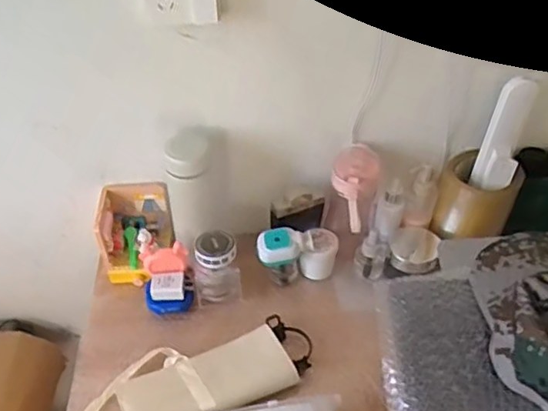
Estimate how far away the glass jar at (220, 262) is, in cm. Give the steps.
Edges: (212, 230), (220, 303)
Actual size: about 11.1 cm
Apparent size = sqrt((220 - 212)^2 + (303 - 230)^2) = 73 px
Focal length: about 580 px
Distance = focal length * actual size / apparent size = 580 * 11.1 / 73 = 88.2 cm
